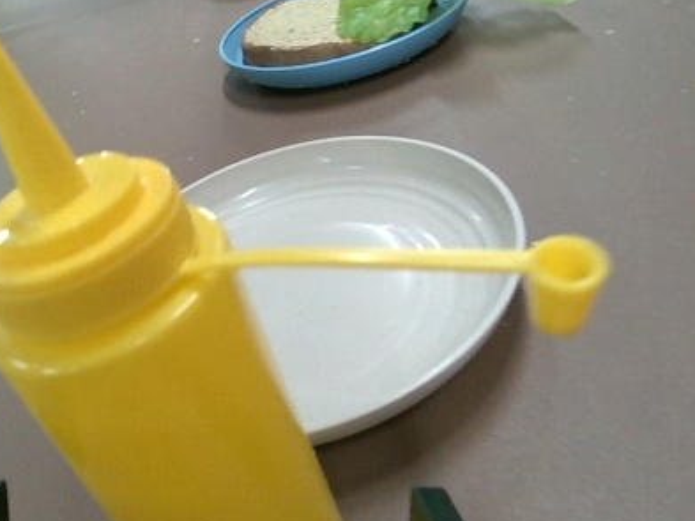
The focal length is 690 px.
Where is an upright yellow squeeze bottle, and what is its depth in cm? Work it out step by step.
Position in the image: (168, 408)
Edges: (28, 406), (249, 317)
Apparent size = sqrt((249 - 28)^2 + (406 - 317)^2) = 238 px
True size ≈ 4.1 cm
Depth = focal length * true size / apparent size = 690 * 4.1 / 238 = 11.9 cm
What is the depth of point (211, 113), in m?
0.519
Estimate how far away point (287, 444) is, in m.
0.135
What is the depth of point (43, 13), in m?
0.973
